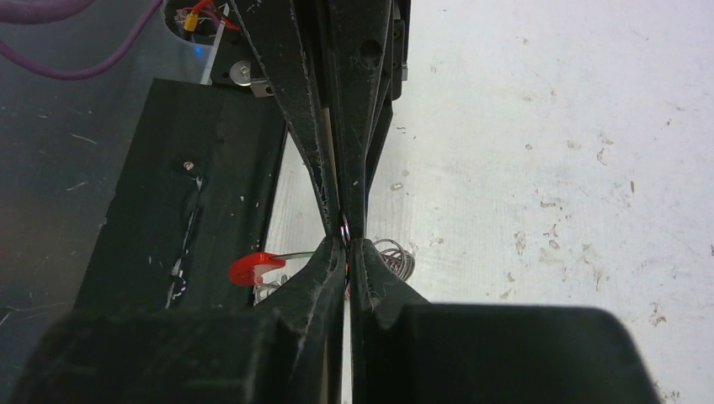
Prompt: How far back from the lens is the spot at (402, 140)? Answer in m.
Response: It's about 0.357 meters away.

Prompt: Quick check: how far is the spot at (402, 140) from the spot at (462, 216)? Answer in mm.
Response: Approximately 93 millimeters.

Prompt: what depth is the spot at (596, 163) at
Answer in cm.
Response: I'd say 36.7 centimeters.

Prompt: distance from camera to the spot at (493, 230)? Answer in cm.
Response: Estimated at 33.3 centimeters.

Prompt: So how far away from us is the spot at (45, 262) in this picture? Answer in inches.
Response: Somewhere near 11.5 inches.

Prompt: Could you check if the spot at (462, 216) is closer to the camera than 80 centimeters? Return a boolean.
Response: true

